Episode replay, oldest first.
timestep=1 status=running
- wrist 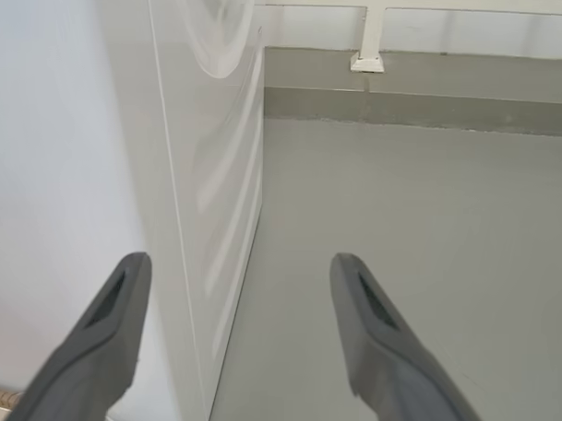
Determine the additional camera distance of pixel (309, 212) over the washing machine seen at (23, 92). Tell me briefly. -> Around 591mm, I think.
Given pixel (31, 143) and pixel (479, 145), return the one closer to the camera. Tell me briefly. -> It looks like pixel (31, 143) is nearer.
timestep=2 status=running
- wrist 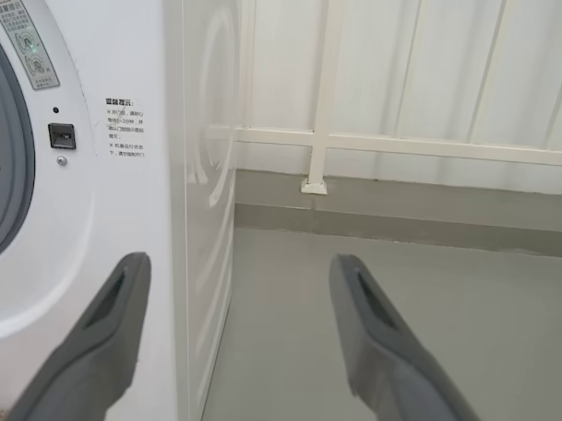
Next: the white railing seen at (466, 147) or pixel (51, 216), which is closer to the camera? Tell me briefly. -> Pixel (51, 216) is closer to the camera.
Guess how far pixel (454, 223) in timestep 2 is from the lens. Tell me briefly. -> It's about 1234mm away.
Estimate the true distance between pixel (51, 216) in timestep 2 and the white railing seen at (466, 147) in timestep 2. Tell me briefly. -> 1174mm
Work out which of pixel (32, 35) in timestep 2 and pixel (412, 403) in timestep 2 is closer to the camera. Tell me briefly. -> Pixel (412, 403) in timestep 2 is closer.
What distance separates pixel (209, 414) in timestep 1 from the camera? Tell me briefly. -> Looks like 473mm.
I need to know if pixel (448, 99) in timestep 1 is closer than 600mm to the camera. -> no
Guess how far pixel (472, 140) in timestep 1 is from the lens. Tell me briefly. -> Roughly 995mm from the viewpoint.
